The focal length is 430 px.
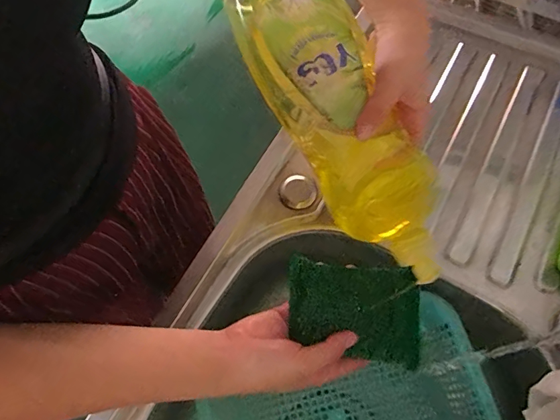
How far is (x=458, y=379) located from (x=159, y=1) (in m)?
1.83

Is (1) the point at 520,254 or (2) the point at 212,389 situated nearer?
(2) the point at 212,389

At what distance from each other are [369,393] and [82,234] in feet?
1.13

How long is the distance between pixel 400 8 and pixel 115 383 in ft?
1.08

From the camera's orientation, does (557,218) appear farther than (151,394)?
Yes

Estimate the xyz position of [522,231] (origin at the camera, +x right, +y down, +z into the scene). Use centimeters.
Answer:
(23.7, 2.1, 43.6)

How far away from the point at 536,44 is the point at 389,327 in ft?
1.38

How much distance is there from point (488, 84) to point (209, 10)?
1.49 metres

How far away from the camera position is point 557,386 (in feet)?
1.18

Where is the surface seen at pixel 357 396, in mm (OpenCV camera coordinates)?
(83, 203, 477)

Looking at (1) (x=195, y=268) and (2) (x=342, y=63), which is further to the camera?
(1) (x=195, y=268)

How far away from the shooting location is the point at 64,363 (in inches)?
11.02

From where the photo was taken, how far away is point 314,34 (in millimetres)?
327

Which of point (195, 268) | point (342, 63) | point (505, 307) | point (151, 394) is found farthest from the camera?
point (195, 268)

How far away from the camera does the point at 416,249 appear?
322 millimetres

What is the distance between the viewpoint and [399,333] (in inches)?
13.31

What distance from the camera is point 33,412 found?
0.885ft

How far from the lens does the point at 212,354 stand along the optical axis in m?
0.32

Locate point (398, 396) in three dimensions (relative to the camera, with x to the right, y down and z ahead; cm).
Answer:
(12.9, 20.2, 47.8)

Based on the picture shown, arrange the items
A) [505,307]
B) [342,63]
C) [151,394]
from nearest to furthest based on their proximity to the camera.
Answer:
[151,394] < [342,63] < [505,307]

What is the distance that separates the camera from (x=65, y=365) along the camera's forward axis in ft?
0.92

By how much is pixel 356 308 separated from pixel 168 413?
26.7cm

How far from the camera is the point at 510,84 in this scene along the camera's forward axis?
1.743ft
